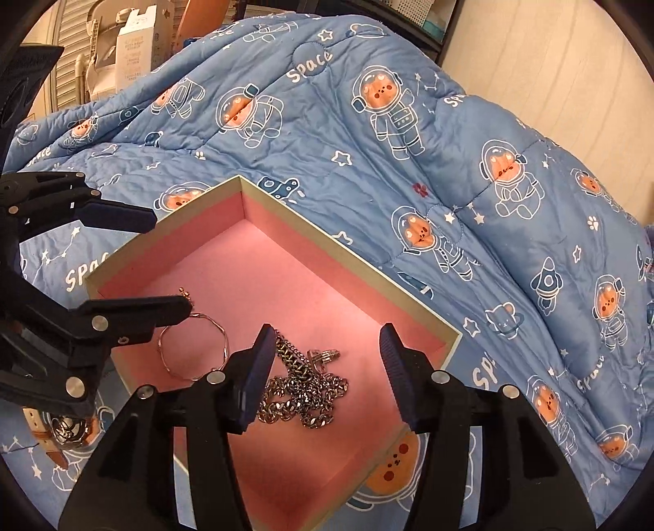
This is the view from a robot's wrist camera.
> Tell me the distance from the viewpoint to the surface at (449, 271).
0.261m
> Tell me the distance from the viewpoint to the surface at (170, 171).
0.266m
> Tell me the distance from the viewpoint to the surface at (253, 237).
0.211m
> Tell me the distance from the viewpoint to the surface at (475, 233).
0.280m
